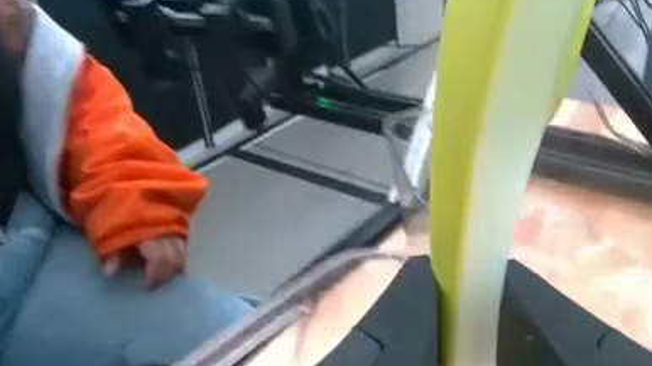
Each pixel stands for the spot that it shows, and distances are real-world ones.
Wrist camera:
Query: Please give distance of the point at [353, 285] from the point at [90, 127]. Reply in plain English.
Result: roughly 496 millimetres
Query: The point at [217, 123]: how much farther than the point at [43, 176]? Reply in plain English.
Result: Looks like 1999 millimetres.
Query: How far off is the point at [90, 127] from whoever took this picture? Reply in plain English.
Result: The depth is 751 millimetres.
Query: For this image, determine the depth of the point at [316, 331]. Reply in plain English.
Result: 368 millimetres, roughly.
